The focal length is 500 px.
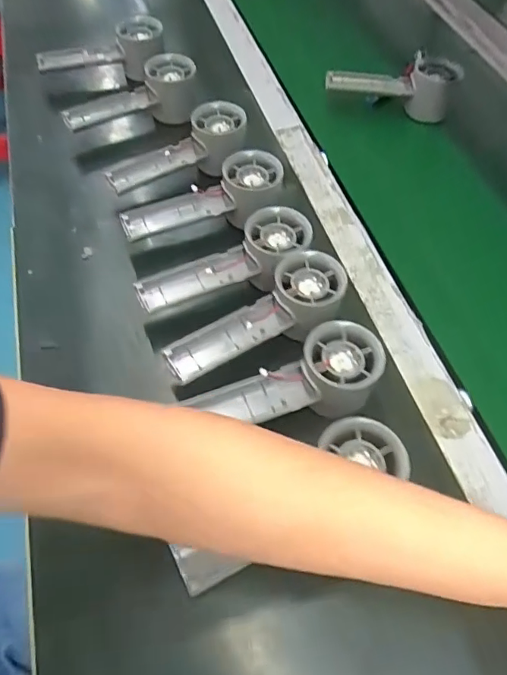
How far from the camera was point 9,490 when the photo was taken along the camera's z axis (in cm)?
23.2

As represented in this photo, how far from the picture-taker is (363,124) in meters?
0.648

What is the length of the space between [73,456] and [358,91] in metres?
0.557

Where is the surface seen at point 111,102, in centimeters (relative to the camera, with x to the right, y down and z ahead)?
(-16.1, -26.7, 57.4)

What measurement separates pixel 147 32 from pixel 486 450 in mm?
570

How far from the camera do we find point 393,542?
9.56 inches

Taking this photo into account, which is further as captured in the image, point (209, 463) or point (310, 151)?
point (310, 151)

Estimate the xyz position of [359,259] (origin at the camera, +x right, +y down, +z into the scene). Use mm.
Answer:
(103, -76, 491)

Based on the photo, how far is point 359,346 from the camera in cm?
38.1

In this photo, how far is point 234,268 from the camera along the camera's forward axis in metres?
0.442

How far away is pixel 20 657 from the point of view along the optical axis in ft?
1.376

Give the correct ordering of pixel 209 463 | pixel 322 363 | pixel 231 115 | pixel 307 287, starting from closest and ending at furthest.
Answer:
pixel 209 463, pixel 322 363, pixel 307 287, pixel 231 115

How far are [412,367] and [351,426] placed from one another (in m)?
0.116

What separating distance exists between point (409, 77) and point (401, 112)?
4.0 centimetres

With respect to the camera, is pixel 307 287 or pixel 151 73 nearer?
pixel 307 287

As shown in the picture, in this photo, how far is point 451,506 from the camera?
0.252 m

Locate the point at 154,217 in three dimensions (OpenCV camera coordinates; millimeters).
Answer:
(-95, -115, 484)

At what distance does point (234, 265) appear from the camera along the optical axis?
0.447 metres

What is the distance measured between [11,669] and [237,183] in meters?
0.460

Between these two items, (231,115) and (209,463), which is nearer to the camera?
(209,463)

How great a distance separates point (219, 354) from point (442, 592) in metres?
0.228

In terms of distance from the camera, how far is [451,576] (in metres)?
0.246

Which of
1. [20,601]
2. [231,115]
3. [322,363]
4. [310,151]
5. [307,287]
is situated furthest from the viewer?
[310,151]
